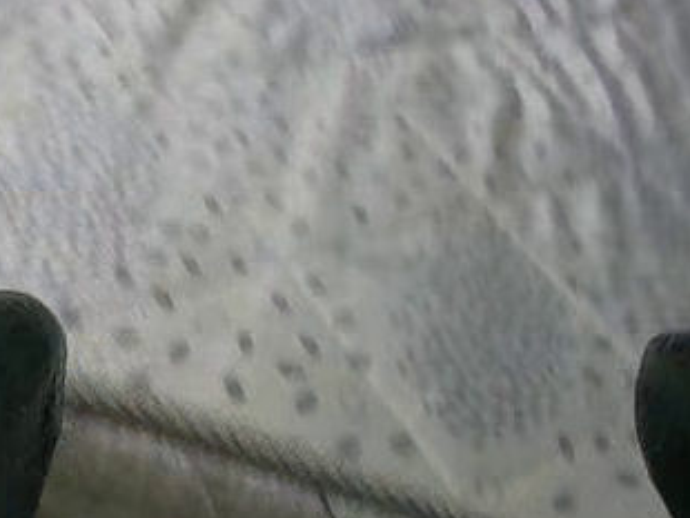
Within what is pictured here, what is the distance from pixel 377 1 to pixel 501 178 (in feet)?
0.396

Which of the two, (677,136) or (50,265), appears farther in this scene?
(677,136)

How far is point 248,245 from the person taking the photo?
301 mm

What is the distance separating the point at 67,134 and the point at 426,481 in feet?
0.546

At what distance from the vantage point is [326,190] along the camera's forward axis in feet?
1.092

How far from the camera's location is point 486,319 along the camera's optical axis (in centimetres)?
31.6

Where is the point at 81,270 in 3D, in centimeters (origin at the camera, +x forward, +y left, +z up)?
(27.1, 8.0, -0.4)

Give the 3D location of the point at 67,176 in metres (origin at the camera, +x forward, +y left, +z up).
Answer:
(0.295, 0.091, 0.027)

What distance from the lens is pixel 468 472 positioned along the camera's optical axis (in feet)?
0.887

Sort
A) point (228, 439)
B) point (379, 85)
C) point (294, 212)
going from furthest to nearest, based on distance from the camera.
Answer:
point (379, 85)
point (294, 212)
point (228, 439)

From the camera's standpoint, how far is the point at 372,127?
0.367 m

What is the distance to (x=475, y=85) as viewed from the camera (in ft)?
1.360

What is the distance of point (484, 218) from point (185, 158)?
116 mm

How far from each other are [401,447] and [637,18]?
34.6 centimetres

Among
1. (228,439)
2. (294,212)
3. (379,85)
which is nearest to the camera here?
(228,439)

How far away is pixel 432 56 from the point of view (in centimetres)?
41.9

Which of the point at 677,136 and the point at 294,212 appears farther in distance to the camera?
the point at 677,136

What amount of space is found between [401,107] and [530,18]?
0.131m

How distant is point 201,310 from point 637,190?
21.6 cm

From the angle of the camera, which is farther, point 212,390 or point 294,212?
point 294,212

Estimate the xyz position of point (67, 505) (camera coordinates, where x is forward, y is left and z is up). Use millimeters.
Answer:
(242, 76, -68)

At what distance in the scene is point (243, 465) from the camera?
0.247 m

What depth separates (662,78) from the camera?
1.574ft
